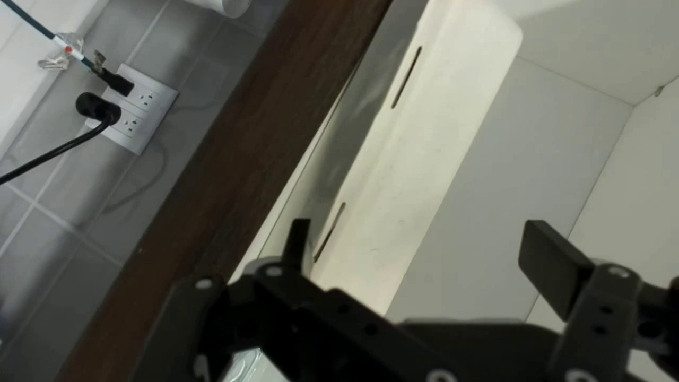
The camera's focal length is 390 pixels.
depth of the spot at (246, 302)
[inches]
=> 4.3
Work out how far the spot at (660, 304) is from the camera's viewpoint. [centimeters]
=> 11.0
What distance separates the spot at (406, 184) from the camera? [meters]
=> 0.216
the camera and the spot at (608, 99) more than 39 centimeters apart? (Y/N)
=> Y.
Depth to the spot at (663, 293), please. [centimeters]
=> 11.2
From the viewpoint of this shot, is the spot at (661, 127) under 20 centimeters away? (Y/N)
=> N.
